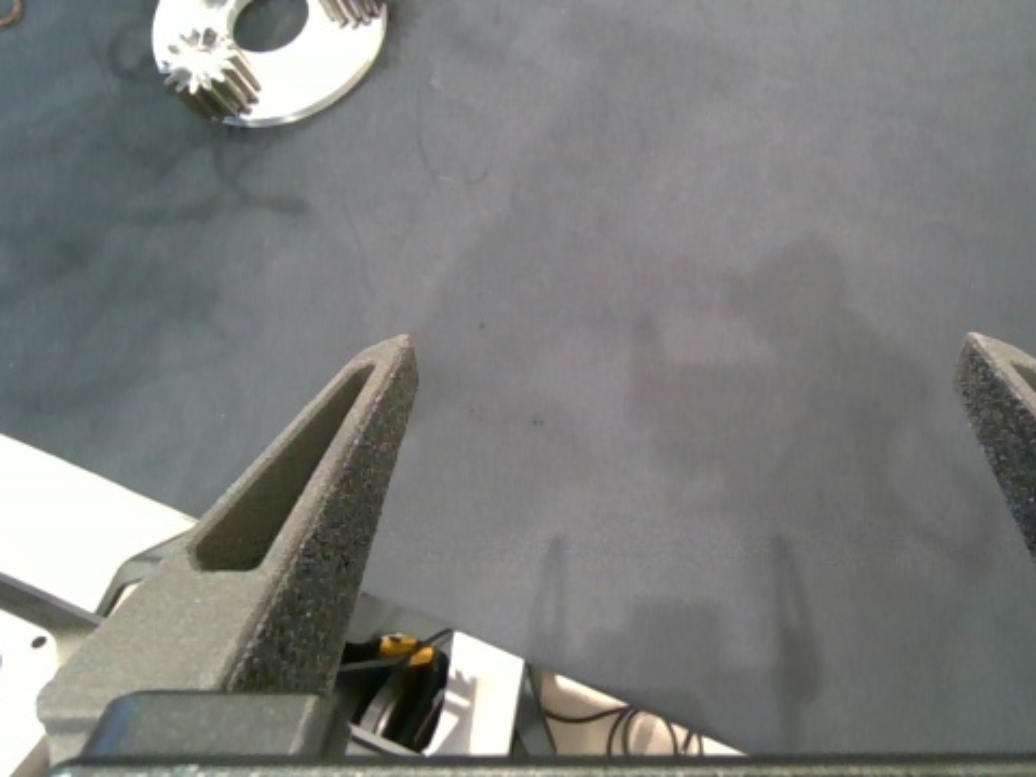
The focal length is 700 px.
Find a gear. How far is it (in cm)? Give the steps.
Pixel: (212, 83)
Edge pixels: (184, 102), (239, 47)
Size in pixels = √((239 - 184)² + (102 - 47)²) = 78 px
Physical size ≈ 4.2 cm
Distance = focal length · physical size / size in pixels = 700 · 4.2 / 78 = 37.7 cm
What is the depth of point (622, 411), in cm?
34.5
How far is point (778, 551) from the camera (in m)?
0.325
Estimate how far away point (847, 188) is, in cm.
36.9
